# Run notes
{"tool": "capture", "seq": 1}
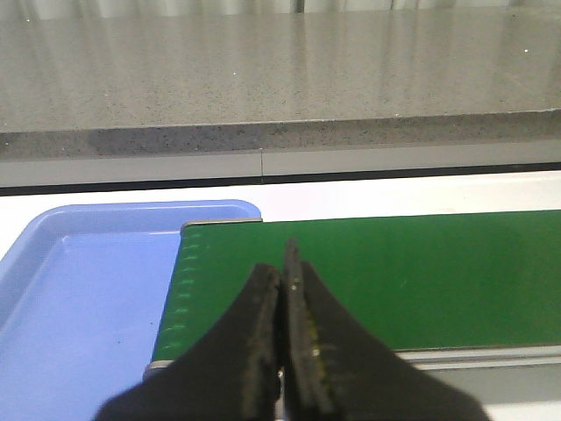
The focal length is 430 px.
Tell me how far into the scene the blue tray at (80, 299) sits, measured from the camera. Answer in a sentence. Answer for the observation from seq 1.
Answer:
Seen from the camera, the blue tray at (80, 299) lies at a depth of 42.8cm.
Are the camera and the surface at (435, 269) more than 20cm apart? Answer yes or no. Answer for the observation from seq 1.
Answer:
Yes
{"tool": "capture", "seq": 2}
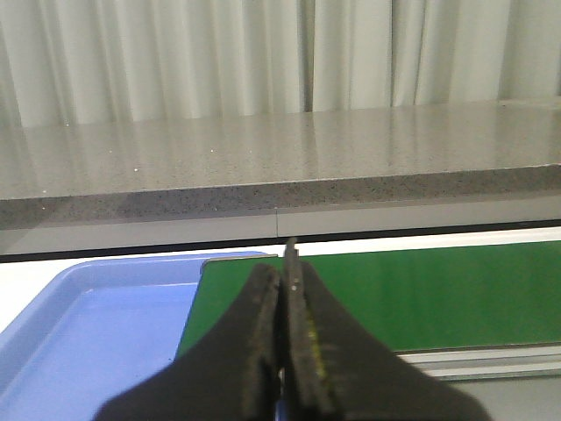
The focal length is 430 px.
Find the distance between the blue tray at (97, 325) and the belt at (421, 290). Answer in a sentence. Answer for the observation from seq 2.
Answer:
As the crow flies, the blue tray at (97, 325) to the belt at (421, 290) is 33.4cm.
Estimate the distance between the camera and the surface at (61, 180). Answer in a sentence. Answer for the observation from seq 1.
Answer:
From the lens, the surface at (61, 180) is about 59.4cm away.
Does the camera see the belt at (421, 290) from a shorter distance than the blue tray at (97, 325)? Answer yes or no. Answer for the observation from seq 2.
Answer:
Yes
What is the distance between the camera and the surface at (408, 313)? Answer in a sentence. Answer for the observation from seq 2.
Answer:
As far as I can tell, the surface at (408, 313) is 34.0cm from the camera.
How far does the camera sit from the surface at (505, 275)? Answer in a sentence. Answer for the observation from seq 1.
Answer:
From the lens, the surface at (505, 275) is about 35.0cm away.
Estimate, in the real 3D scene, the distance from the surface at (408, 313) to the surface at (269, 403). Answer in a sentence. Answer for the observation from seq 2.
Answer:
The actual distance between the surface at (408, 313) and the surface at (269, 403) is close to 29.2cm.
